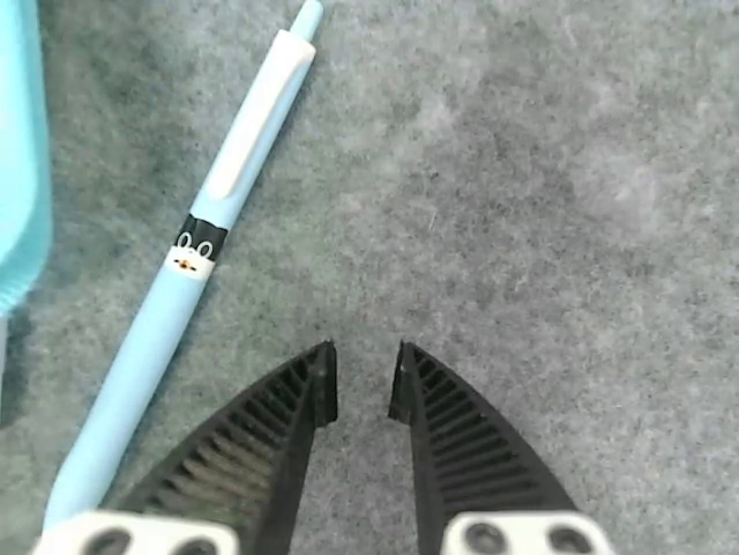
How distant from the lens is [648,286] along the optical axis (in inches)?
5.89

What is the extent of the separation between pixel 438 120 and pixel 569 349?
0.240ft

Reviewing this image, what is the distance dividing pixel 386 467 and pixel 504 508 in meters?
0.058

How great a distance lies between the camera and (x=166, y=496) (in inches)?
3.14

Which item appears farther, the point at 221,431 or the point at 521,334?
the point at 521,334

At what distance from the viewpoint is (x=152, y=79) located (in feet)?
0.436

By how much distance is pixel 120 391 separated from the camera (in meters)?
0.120

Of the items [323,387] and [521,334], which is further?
[521,334]

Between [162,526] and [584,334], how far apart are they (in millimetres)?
116

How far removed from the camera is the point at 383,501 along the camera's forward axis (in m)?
0.134

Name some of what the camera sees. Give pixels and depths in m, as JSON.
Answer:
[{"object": "light-blue pen", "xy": [195, 250], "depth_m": 0.124}]

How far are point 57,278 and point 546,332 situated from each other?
0.126 meters

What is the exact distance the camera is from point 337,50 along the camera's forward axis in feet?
0.462

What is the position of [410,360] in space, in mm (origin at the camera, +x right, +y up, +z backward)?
(7, -19, -121)

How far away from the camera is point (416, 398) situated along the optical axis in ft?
0.356

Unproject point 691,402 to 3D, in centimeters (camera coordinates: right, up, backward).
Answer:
(8.9, -3.6, -14.9)

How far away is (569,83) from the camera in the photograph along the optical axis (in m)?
0.150

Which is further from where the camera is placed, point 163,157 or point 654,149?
point 654,149
